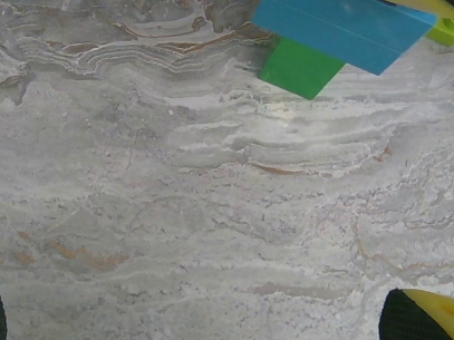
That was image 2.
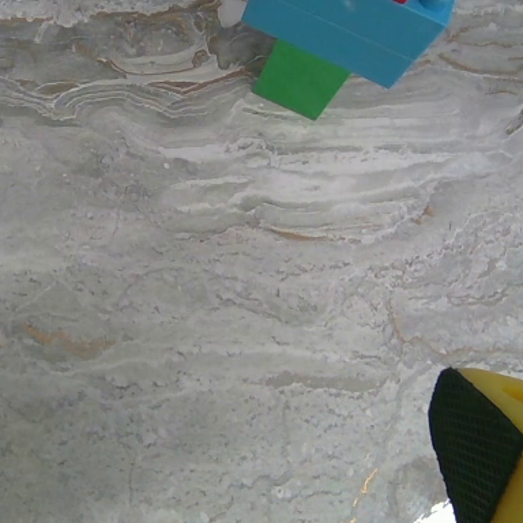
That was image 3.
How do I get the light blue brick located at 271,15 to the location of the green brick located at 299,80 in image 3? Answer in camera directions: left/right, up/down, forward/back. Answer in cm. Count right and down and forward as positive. [1.6, 1.7, 3.0]
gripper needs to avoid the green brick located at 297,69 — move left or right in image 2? left
